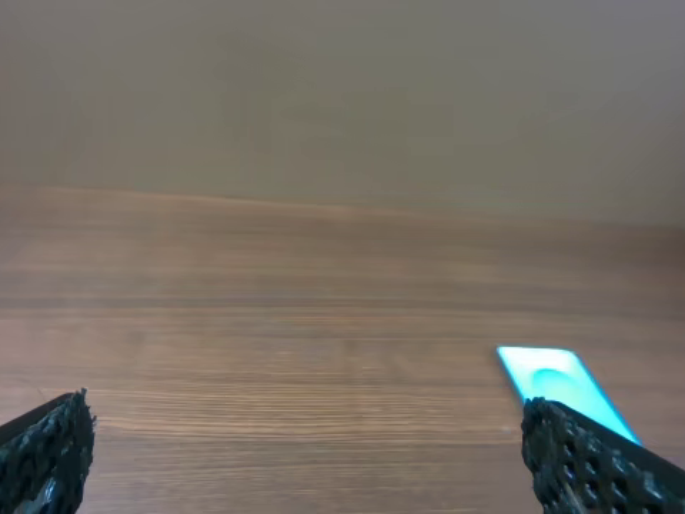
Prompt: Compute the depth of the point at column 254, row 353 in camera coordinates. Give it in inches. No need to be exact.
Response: 14in.

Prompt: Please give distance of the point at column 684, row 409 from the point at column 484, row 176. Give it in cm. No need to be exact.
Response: 37cm.

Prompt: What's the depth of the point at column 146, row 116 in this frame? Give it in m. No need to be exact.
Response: 0.55m.

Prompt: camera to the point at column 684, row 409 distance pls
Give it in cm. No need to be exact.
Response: 38cm.

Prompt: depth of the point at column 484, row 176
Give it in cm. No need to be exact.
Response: 65cm.

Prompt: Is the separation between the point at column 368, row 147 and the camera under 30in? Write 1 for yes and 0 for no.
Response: 1

